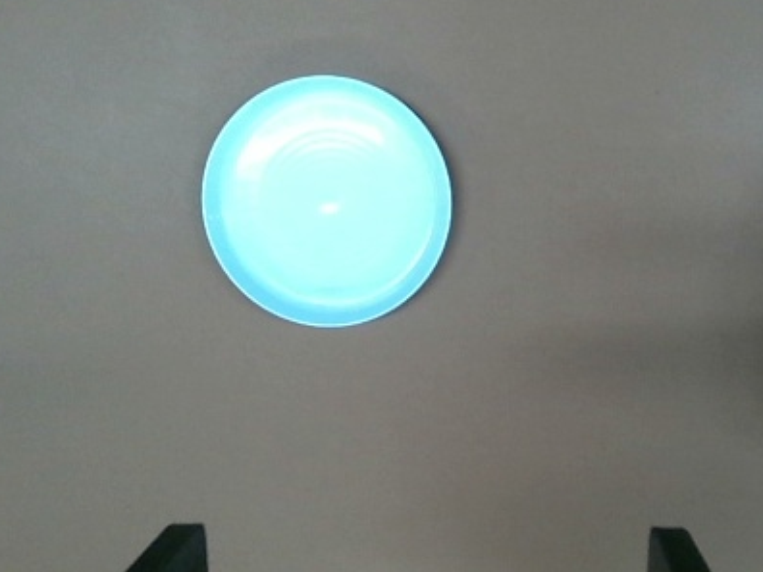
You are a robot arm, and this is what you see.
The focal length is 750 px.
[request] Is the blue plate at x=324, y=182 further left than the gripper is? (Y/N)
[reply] Y
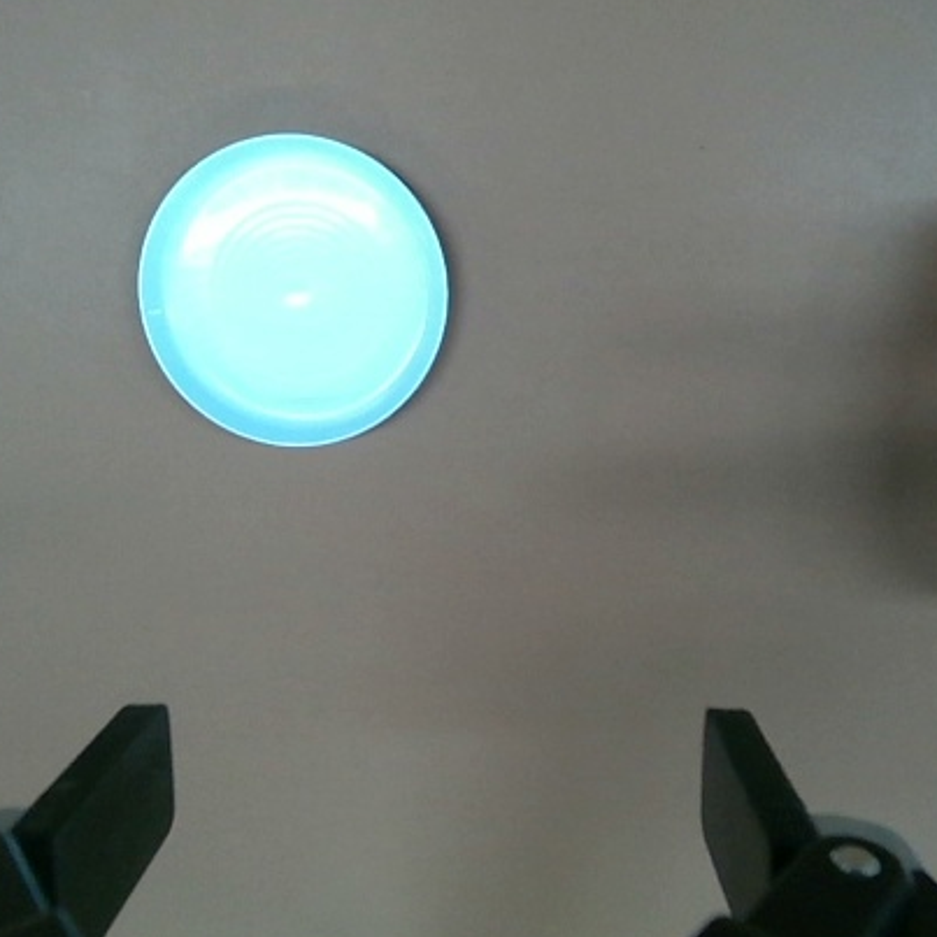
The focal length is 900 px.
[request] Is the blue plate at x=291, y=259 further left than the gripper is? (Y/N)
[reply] Y
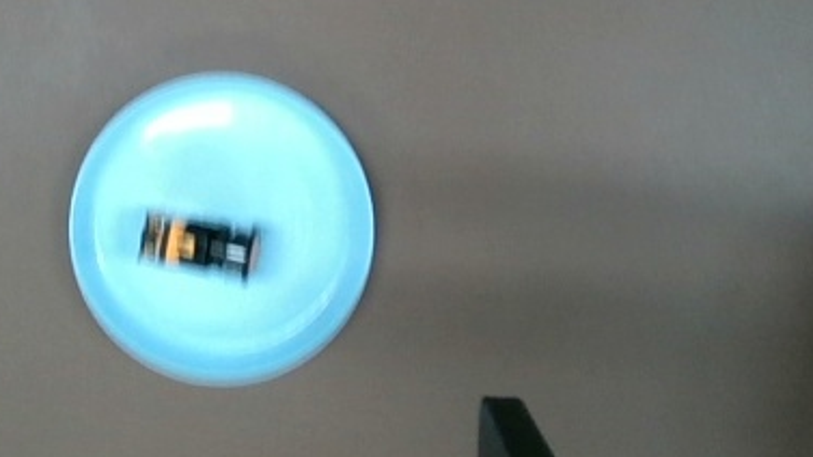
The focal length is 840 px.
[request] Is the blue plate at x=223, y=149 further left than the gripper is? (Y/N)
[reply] Y
